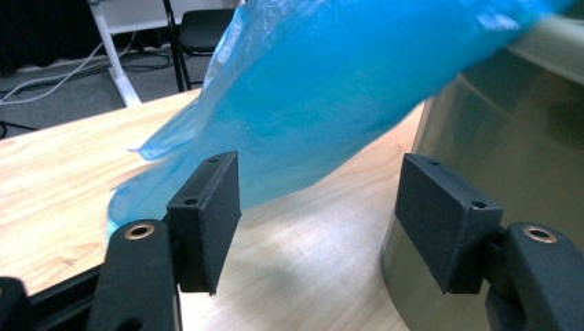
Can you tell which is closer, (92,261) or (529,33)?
(529,33)

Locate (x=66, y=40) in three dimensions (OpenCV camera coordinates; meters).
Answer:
(-1.247, -0.693, 1.643)

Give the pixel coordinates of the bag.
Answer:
(331, 88)

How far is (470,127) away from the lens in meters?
0.133

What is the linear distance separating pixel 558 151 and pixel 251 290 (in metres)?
0.198

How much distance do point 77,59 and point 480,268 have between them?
219.6cm

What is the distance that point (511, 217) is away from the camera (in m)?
0.110

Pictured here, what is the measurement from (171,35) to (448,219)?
112.9cm

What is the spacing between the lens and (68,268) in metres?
0.227

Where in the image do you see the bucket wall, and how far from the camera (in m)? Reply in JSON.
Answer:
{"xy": [508, 138], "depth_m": 0.119}

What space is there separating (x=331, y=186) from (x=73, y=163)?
0.879 feet

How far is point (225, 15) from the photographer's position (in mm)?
1194

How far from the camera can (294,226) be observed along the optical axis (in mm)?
266

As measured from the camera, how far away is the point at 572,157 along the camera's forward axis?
0.105 metres

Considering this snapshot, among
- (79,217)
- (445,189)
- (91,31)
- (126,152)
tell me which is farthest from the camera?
(91,31)

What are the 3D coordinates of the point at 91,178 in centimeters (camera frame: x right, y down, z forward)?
(-19.8, 1.3, 29.4)

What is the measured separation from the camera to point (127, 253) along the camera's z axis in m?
0.061

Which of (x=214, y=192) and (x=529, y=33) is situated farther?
(x=529, y=33)

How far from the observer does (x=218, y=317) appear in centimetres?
20.7
